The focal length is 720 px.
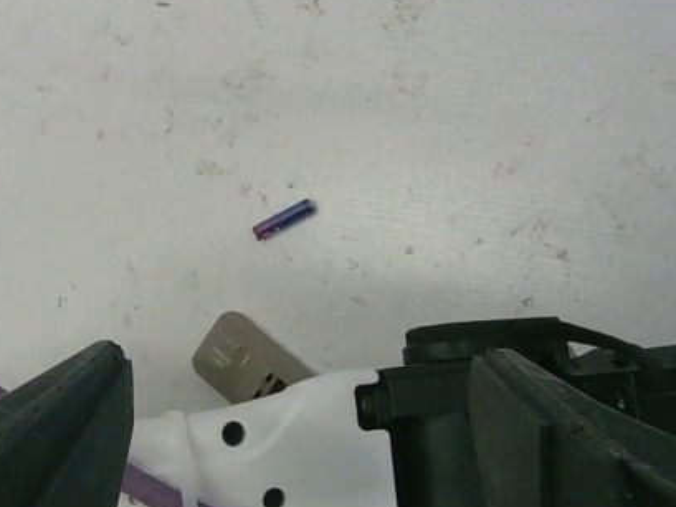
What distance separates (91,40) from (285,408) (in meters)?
0.451

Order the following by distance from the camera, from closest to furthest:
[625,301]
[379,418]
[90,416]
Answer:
1. [90,416]
2. [379,418]
3. [625,301]

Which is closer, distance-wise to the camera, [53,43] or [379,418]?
[379,418]

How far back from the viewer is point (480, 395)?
144 mm

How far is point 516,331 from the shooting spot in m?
0.246

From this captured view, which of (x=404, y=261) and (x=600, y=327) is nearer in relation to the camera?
(x=600, y=327)

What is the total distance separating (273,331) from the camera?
47.4 centimetres

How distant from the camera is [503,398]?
126 millimetres

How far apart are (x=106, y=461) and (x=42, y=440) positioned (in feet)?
0.114

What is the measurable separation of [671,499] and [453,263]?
374mm

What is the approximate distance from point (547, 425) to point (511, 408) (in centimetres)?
1.8

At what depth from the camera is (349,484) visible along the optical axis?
20.5 centimetres

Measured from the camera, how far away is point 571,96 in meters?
0.435

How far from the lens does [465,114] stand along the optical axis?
0.455 m

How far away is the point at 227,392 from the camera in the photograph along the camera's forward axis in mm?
459

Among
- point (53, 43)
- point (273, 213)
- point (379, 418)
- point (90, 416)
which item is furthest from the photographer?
point (53, 43)

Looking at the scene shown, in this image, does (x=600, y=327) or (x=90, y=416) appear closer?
(x=90, y=416)

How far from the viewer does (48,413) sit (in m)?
0.102

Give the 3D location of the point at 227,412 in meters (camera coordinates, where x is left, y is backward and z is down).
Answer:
(0.032, -0.207, 0.046)

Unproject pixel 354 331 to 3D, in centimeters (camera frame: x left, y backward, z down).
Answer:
(-1.0, -45.6, 4.9)

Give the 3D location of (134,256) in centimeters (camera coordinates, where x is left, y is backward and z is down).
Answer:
(14.8, -51.9, 0.3)

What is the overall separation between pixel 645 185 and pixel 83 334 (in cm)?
39.1

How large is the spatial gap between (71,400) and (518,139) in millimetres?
373
